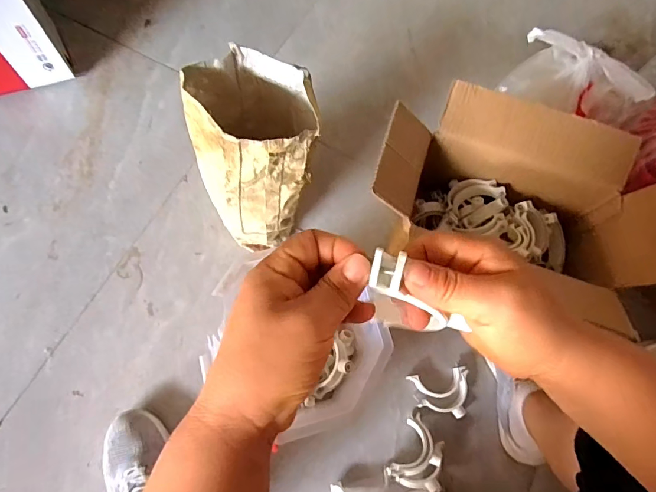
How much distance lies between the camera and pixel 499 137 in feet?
2.23

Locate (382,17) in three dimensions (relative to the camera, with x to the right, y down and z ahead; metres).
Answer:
(0.134, -0.565, 1.027)

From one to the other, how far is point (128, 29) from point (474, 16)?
2.794 feet

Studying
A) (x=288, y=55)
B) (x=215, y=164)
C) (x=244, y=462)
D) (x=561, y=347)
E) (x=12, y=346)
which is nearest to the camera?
(x=244, y=462)

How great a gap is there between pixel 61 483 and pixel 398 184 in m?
0.69

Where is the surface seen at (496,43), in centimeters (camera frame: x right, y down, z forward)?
(41.1, -49.4, 101.6)

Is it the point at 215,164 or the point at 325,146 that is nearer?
the point at 215,164

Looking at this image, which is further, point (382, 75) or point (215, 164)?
point (382, 75)

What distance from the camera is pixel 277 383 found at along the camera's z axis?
0.648 ft

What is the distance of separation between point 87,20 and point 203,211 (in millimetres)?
608

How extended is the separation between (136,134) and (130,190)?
0.14 meters

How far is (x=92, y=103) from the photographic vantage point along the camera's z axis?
906mm

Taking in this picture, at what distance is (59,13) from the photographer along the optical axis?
3.227 feet

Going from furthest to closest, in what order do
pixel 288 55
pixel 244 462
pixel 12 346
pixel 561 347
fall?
1. pixel 288 55
2. pixel 12 346
3. pixel 561 347
4. pixel 244 462

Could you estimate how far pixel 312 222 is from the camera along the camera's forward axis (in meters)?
0.82

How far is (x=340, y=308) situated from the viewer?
0.22m

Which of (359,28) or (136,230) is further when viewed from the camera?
(359,28)

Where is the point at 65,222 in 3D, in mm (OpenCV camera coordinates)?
(-508, -45, 800)

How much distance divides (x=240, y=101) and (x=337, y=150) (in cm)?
26.4

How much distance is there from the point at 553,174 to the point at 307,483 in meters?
0.64

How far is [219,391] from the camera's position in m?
0.20

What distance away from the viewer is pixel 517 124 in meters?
0.66

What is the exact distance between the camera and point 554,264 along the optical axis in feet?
2.50
